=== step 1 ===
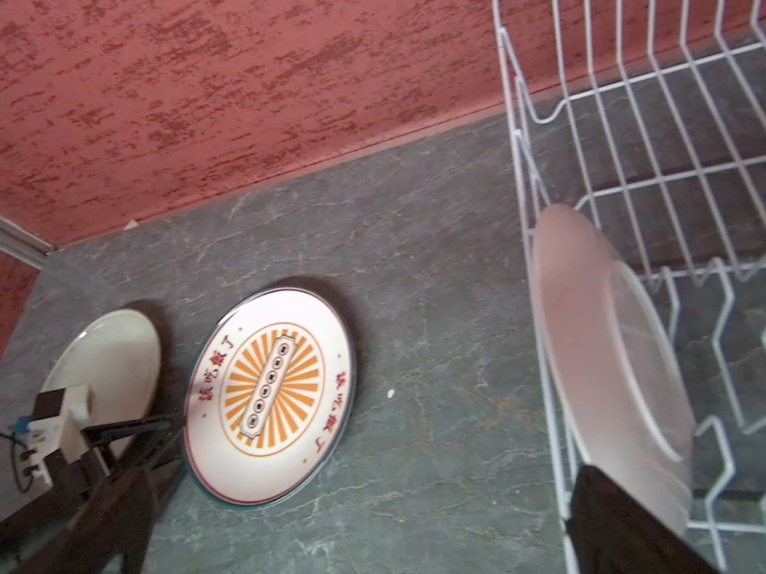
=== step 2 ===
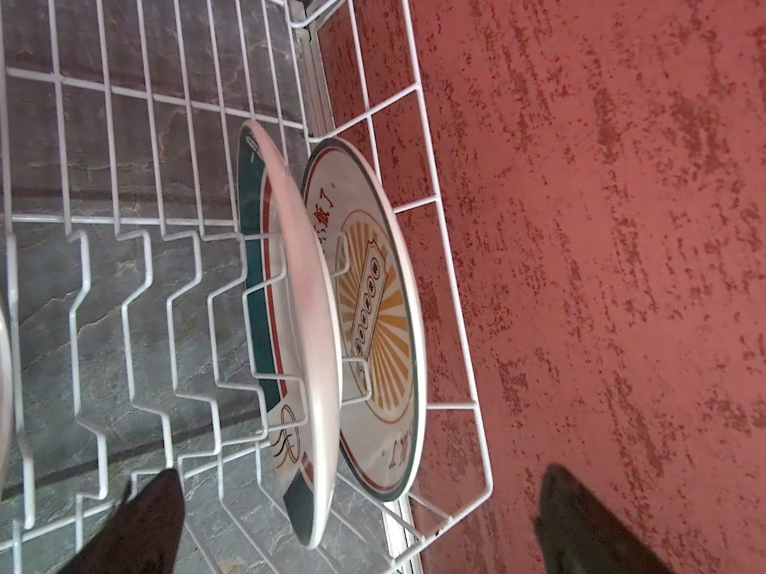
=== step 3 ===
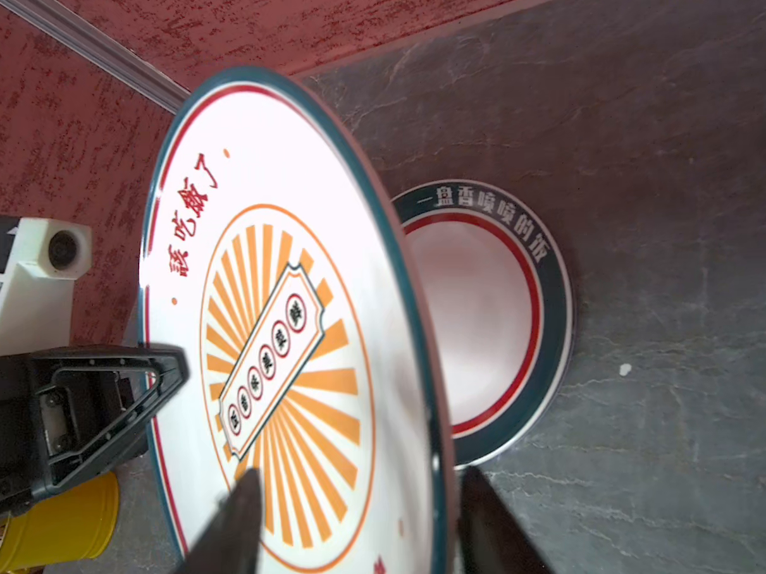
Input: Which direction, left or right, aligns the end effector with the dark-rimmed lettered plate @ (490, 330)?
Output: right
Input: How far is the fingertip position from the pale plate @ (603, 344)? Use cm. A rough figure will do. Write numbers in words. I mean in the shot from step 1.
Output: sixteen centimetres
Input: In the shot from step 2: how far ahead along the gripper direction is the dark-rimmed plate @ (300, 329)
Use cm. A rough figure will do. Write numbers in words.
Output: five centimetres
